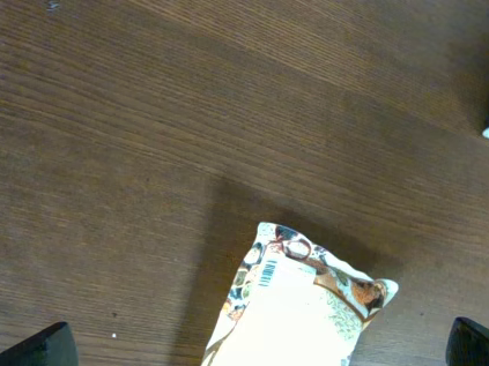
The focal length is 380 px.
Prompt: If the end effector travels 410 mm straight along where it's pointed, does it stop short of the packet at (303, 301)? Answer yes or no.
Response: No

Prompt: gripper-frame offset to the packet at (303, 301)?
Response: Right 32 mm, then down 132 mm, then forward 171 mm

